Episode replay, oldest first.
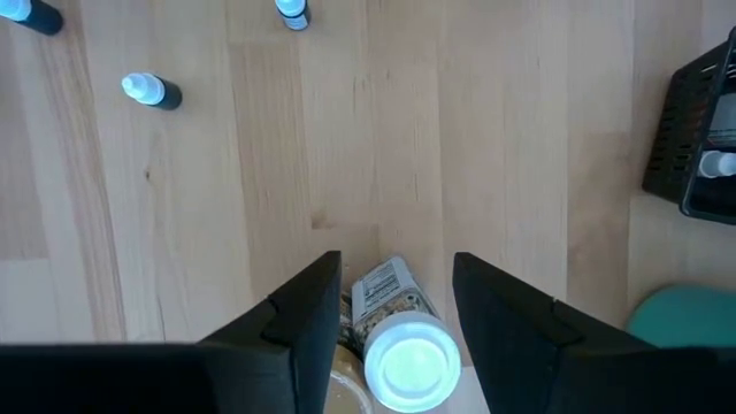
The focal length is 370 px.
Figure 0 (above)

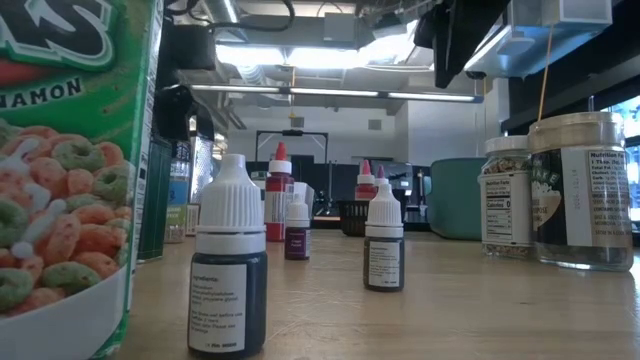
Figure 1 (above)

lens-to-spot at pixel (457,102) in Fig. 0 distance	262 mm
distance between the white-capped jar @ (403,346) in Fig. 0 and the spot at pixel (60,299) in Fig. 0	258 mm
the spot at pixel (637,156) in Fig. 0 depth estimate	271 mm
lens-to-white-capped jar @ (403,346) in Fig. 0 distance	168 mm
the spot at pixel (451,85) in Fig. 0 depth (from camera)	260 mm
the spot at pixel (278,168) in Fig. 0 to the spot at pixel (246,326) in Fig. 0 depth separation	199 mm
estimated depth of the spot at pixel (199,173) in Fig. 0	261 mm
